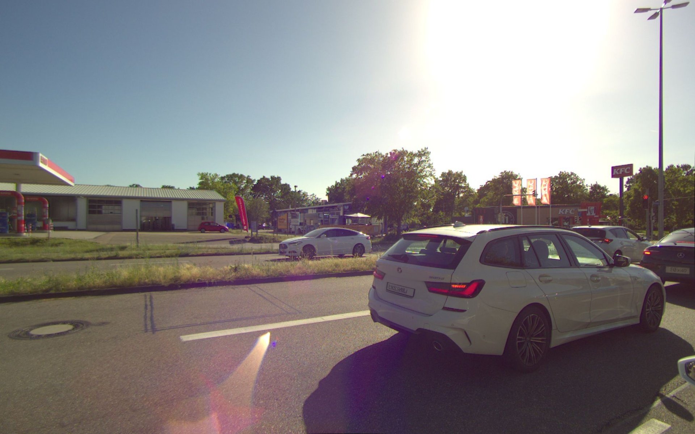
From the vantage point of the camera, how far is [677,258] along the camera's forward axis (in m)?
7.61

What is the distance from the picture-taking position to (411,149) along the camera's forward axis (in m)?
33.7

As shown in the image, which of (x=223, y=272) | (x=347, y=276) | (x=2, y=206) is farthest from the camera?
(x=2, y=206)

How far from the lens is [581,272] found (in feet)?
13.7

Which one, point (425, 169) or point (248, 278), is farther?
point (425, 169)

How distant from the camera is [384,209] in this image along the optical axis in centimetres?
3256

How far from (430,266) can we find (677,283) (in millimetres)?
9301

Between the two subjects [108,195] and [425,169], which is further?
[108,195]

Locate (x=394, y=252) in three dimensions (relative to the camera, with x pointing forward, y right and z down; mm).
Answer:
(4038, 505, 363)

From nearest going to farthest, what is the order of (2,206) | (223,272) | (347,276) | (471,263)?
(471,263)
(223,272)
(347,276)
(2,206)

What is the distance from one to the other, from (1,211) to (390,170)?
31.0 m

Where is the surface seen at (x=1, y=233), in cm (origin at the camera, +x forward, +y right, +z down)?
(2734, -2670, 100)

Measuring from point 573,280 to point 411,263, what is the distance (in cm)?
197

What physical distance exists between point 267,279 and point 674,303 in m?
8.25

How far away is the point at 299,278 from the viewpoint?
891 centimetres

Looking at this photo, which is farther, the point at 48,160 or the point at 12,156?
the point at 48,160

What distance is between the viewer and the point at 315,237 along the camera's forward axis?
661 inches

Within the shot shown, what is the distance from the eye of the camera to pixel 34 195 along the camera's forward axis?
3537 centimetres

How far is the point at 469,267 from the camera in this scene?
3.44 m

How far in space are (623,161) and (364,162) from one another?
249ft

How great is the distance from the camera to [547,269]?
3.89 meters

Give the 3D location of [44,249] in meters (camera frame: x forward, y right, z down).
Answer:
(19.35, -16.59, 1.56)

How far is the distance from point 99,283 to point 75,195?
49.3 m
